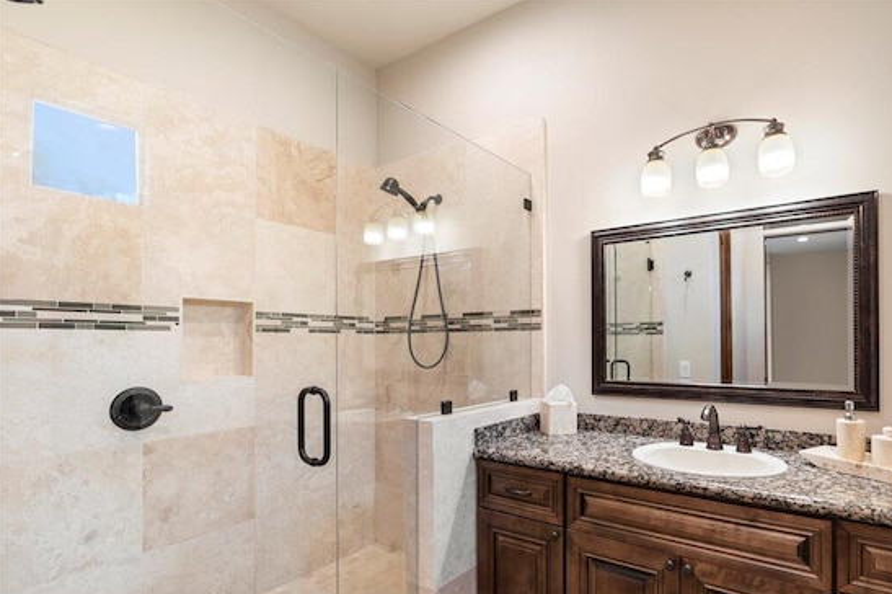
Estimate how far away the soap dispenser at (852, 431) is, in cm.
159.9
